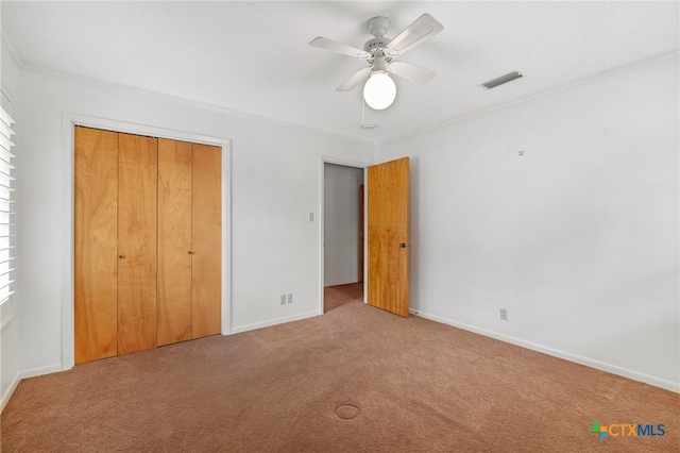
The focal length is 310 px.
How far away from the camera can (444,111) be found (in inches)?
133

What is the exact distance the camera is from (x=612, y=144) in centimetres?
252

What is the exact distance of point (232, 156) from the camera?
3381mm

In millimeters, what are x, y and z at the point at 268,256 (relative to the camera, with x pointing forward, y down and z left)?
(3654, 360, 852)

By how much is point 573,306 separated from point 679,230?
0.94 meters

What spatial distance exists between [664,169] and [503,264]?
1424 millimetres

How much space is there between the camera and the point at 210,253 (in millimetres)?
3291

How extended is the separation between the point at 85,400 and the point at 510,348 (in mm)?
3523

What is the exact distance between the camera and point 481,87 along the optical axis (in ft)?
9.19

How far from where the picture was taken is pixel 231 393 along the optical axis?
7.22ft

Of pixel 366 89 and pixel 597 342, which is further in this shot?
pixel 597 342

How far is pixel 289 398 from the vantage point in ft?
7.05

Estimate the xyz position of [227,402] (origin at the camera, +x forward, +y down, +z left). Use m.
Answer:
(2.10, 1.20, 0.76)

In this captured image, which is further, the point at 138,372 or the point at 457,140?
the point at 457,140

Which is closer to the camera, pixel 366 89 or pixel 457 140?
pixel 366 89

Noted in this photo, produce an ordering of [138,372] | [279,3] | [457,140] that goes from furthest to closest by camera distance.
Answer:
[457,140] > [138,372] > [279,3]

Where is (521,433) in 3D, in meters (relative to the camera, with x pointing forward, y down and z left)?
(1.80, 1.21, -1.06)

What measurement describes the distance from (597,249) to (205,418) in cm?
325

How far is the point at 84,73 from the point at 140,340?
2.37m

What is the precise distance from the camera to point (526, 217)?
3.04 meters

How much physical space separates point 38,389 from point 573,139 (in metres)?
4.70

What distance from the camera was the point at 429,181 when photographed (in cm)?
393

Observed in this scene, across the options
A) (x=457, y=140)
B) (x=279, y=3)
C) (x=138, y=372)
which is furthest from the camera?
(x=457, y=140)
